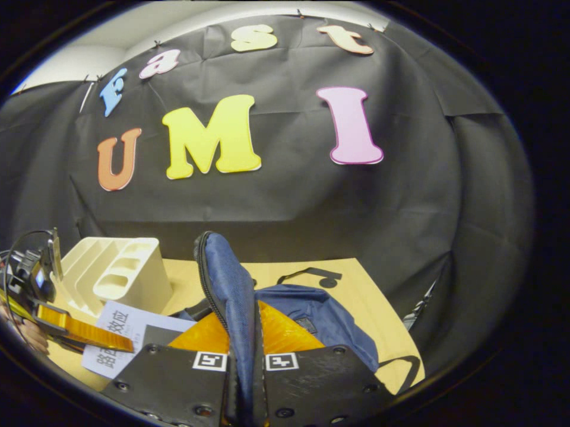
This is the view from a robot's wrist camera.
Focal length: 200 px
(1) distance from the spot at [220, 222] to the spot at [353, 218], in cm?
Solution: 43.3 cm
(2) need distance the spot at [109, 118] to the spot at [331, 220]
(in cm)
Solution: 106.0 cm
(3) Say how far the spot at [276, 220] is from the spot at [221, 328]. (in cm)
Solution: 52.5 cm
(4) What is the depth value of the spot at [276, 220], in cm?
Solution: 61.1 cm
